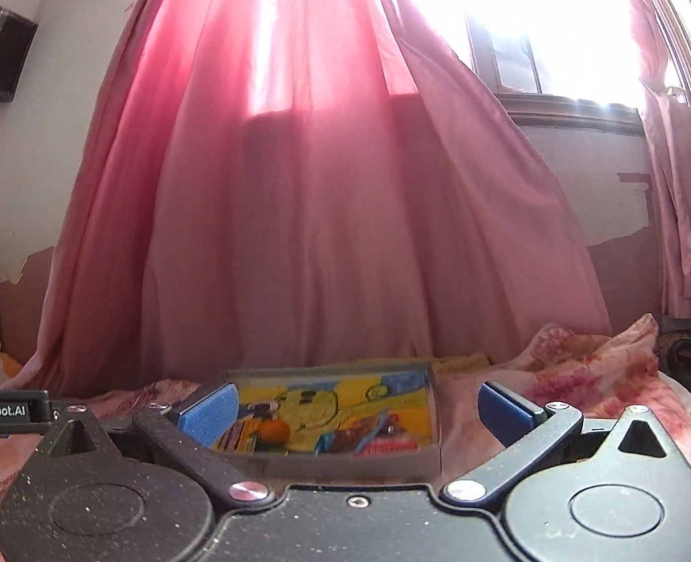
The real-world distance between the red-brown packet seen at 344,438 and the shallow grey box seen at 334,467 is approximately 3.6 cm.
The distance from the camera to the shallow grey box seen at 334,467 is 32.1 cm.
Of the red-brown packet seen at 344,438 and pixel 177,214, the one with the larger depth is pixel 177,214.
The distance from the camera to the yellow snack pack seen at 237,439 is 40.5 cm.
